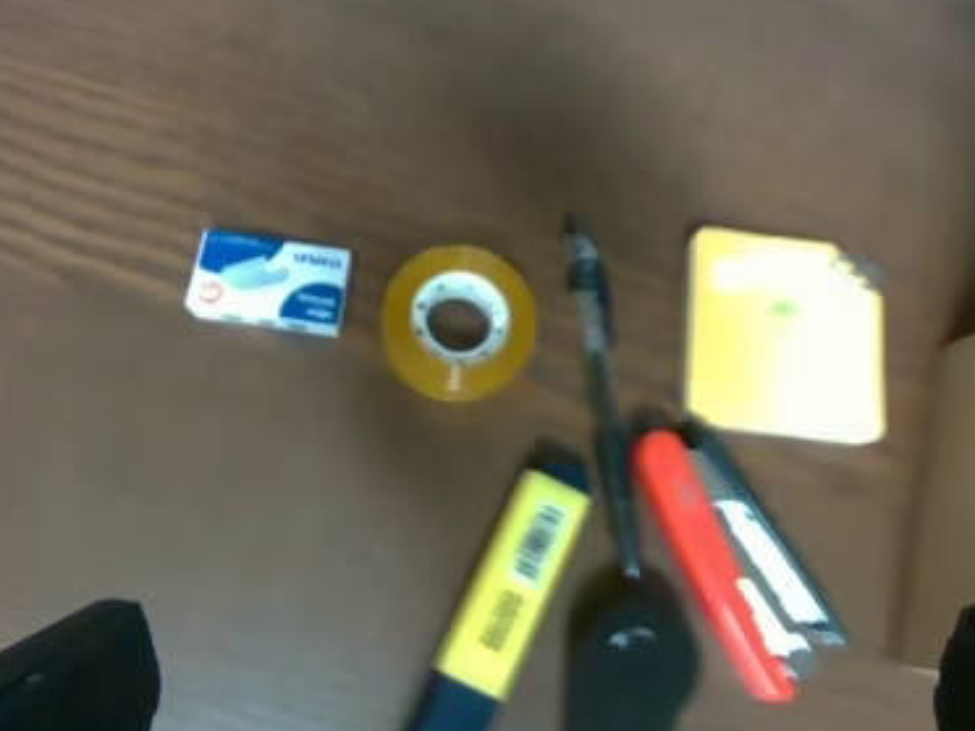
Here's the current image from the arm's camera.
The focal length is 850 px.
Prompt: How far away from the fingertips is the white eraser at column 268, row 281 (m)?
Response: 0.235

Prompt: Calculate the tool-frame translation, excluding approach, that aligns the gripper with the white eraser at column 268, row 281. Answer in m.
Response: 0.096 left and 0.039 down

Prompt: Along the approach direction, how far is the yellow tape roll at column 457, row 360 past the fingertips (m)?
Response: 0.201

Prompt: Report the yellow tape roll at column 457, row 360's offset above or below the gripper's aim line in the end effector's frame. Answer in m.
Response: 0.065 down

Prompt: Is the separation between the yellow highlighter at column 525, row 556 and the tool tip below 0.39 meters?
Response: yes

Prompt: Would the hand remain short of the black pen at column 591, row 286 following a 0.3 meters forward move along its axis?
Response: no

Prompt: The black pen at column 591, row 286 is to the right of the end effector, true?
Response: yes

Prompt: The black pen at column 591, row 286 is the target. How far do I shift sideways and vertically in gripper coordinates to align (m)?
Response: 0.020 right and 0.051 down

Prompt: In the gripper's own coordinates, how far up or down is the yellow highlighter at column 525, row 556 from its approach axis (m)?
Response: 0.121 down

